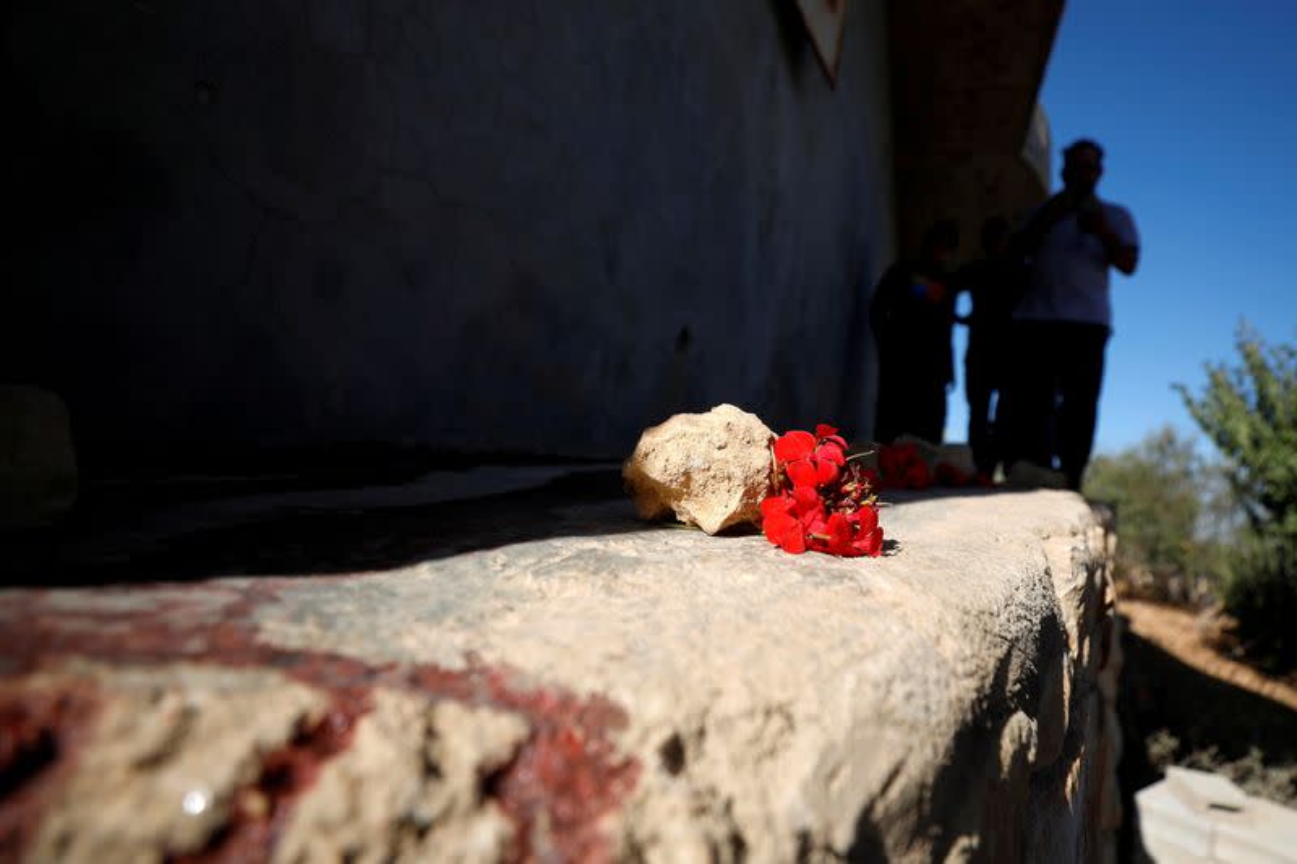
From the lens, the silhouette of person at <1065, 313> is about 4.27 meters away.
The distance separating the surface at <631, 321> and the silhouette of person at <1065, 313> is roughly 2.30 meters.
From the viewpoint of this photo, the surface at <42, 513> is 1.56 meters away.
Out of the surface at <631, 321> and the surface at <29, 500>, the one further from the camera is the surface at <631, 321>.
